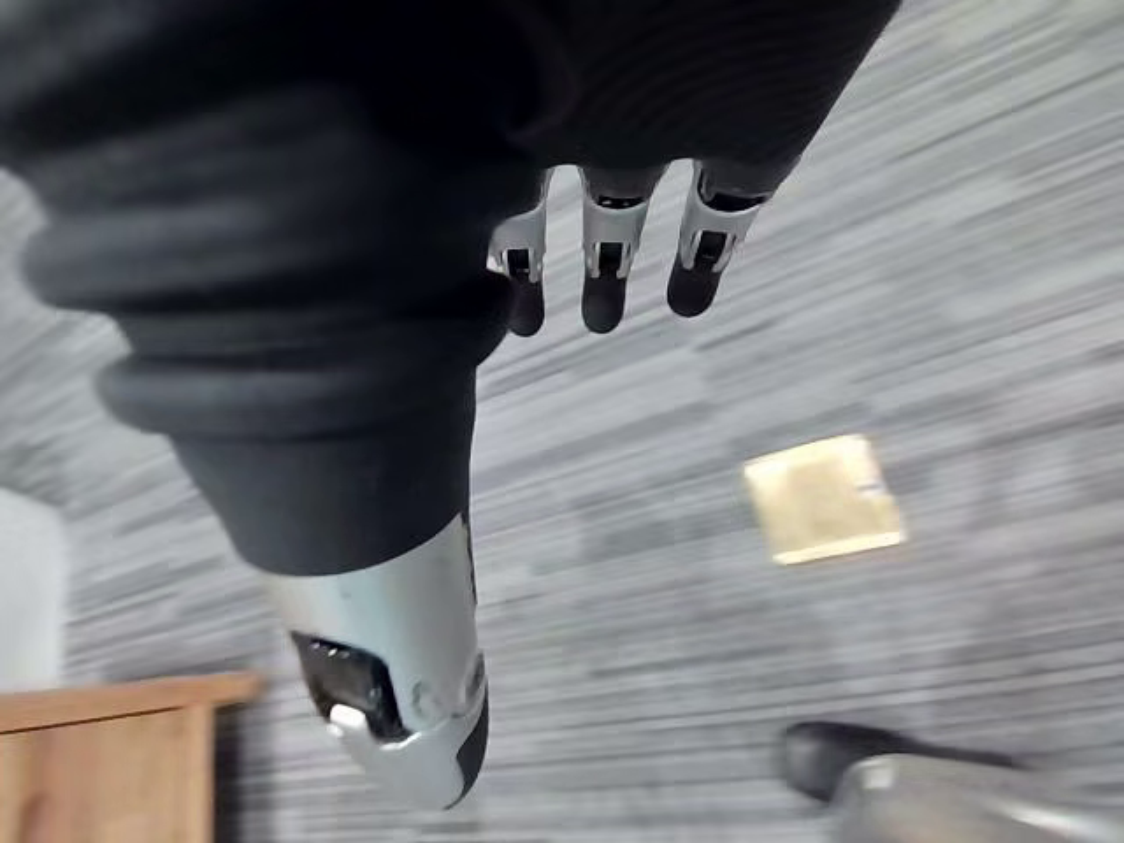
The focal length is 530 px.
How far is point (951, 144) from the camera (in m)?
0.553
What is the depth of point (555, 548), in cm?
64.3
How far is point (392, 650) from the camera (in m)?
0.067
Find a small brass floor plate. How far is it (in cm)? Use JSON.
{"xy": [824, 497], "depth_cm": 52.5}
